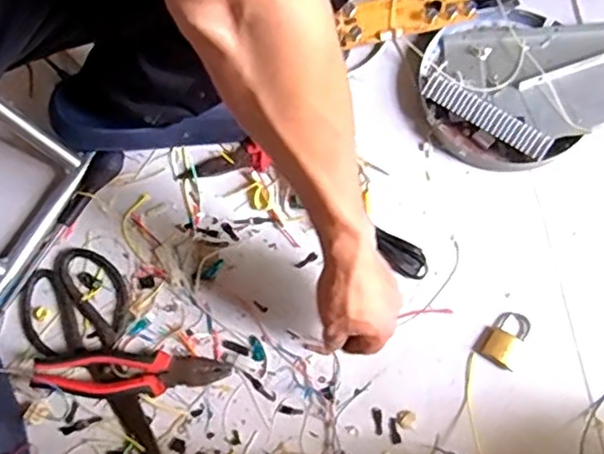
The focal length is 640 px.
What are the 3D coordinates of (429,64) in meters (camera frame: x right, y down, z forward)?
(0.151, -0.192, 0.763)

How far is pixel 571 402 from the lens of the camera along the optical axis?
0.658m

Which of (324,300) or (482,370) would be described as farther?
(482,370)

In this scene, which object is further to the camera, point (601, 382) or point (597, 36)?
point (597, 36)

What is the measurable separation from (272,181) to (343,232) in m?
0.268

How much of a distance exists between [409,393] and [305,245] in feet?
0.627

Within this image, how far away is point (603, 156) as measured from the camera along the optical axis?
715mm

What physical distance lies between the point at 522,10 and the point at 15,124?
59.6cm

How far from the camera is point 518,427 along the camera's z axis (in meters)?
0.652

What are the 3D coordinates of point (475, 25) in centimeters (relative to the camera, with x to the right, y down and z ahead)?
(21.3, -24.6, 78.9)

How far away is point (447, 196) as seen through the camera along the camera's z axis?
28.76 inches

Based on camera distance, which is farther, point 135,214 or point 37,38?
point 135,214

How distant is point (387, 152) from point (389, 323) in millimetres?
249

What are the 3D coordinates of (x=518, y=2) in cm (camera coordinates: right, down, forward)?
(26.7, -27.5, 79.2)

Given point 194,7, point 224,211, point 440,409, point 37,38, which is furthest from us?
point 224,211

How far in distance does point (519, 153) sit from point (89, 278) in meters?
0.495

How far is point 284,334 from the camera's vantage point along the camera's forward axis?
0.684m

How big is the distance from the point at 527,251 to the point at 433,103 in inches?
7.81

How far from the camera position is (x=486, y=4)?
0.767 meters

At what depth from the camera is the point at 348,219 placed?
47.0 centimetres

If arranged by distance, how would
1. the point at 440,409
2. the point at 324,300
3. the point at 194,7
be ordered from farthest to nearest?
1. the point at 440,409
2. the point at 324,300
3. the point at 194,7

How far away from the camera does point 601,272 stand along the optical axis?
0.702 metres

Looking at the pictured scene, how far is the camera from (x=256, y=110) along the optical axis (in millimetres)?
406
